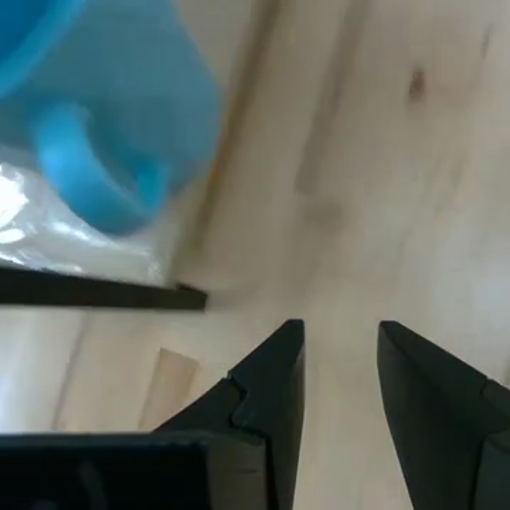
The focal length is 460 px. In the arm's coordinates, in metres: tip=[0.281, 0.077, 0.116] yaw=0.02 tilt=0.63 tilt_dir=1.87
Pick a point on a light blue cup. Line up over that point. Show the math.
Light blue cup: at (61, 85)
Going straight down, the gripper lands at: (369, 359)
Error right in the picture ~ -0.066 m
Error up in the picture ~ 0.062 m
Picture right, in the arm's axes = (cos(yaw), sin(yaw)) = (cos(0.02), sin(0.02)) = (1.000, 0.020)
Picture up, in the arm's axes = (-sin(yaw), cos(yaw)) = (-0.020, 1.000)
Move = error right * picture right + error up * picture up = -0.066 * (1.000, 0.020) + 0.062 * (-0.020, 1.000) = (-0.067, 0.061) m
Target = tip + move = (0.281, 0.077) + (-0.067, 0.061) = (0.214, 0.138) m
Length of the move = sqrt((-0.067)**2 + 0.061**2) = 0.091 m
Lined up before moving (within 0.02 m)? 0.091 >= 0.02, so no
